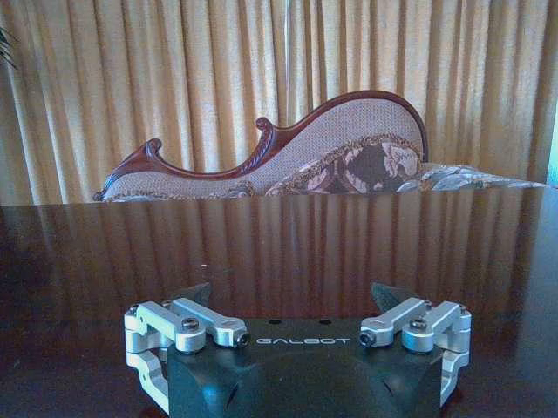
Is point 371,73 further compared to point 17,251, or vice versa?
point 371,73

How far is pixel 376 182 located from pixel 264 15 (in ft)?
4.308

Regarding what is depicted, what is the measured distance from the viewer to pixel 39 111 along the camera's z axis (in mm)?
2211

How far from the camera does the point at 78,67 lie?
7.024 feet

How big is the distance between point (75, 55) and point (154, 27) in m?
0.540

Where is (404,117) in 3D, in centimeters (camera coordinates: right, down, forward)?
(62.1, -45.4, 163.1)

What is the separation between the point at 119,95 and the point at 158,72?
29.4 centimetres

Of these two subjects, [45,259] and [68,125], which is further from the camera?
[68,125]

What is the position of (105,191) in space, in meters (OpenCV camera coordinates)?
(-0.866, -0.105, 1.744)

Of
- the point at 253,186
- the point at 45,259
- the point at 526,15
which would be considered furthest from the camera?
the point at 526,15

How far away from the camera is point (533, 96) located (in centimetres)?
211.6

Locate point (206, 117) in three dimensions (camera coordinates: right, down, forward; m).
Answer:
(-0.440, -0.608, 2.190)

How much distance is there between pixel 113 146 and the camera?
2260 millimetres

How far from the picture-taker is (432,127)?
2209 millimetres

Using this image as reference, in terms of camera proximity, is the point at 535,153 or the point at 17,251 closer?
the point at 17,251

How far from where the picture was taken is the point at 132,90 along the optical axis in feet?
7.125

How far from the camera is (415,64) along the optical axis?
2.113 metres

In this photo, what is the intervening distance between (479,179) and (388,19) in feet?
4.639

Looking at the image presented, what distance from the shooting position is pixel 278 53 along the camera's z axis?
6.848ft

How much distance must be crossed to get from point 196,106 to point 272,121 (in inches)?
19.67

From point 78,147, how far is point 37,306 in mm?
2360

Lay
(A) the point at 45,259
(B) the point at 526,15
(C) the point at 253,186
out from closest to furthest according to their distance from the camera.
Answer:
(A) the point at 45,259 < (C) the point at 253,186 < (B) the point at 526,15

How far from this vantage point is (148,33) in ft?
6.828
